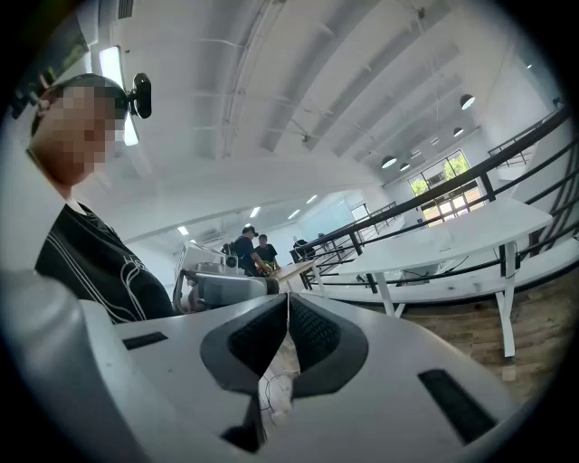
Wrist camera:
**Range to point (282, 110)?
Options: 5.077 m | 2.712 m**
2.712 m

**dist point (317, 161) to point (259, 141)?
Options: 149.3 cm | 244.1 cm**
244.1 cm

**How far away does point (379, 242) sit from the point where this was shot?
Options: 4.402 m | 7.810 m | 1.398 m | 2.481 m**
1.398 m

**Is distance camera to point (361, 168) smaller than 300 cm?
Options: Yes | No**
No

